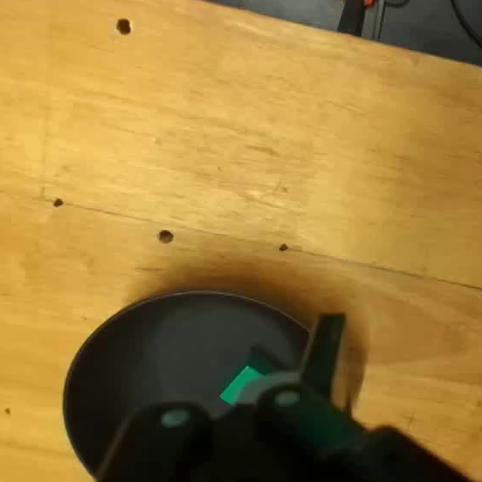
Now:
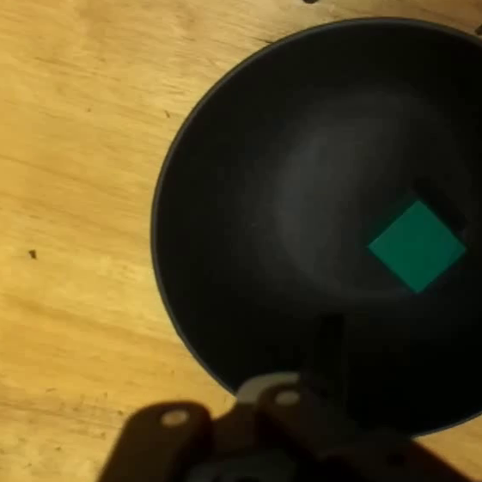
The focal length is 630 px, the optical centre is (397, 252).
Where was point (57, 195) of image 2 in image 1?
[19, 373]
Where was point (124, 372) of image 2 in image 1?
[78, 481]
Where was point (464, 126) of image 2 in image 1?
[275, 313]
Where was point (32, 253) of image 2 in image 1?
[7, 410]
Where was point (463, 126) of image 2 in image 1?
[275, 313]
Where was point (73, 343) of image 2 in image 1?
[41, 464]
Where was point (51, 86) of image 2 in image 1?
[7, 308]
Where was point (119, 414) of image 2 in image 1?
out of view
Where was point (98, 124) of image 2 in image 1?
[40, 328]
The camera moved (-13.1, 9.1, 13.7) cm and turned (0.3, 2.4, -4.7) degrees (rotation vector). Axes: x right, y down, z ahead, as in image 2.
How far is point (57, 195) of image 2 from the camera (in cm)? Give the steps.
In image 1: (19, 373)
Lens distortion: small
Corrected for the turn = (19, 373) rotated by (-0.3, -2.4, 4.7) degrees = (-27, 346)
Parallax in y = 346 − 195 = 151 px
Pixels from centre = 346 − 252 = 94 px
Depth = (focal length × move down − pixels from centre × move ahead) ÷ parallax = (630 × 9.1 − 94 × 13.7) ÷ 151 = (5733 − 1287.8) ÷ 151 = 4445.2 ÷ 151 = 29.4 cm
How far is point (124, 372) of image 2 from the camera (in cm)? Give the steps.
In image 1: (78, 481)
Lens distortion: small
Corrected for the turn = (78, 481) rotated by (-0.3, -2.4, 4.7) degrees = (25, 461)
Parallax in x = 25 − 124 = -99 px
Pixels from centre = 25 − 397 = -372 px
Depth = (focal length × move right − pixels from centre × move ahead) ÷ parallax = (630 × (-13.1) − (-372) × 13.7) ÷ (-99) = (-8253 − (-5096.4)) ÷ (-99) = -3156.6 ÷ (-99) = 31.9 cm
